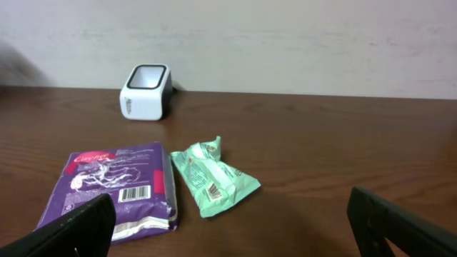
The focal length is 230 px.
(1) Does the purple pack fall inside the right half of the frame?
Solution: no
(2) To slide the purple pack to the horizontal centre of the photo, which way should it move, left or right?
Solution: right
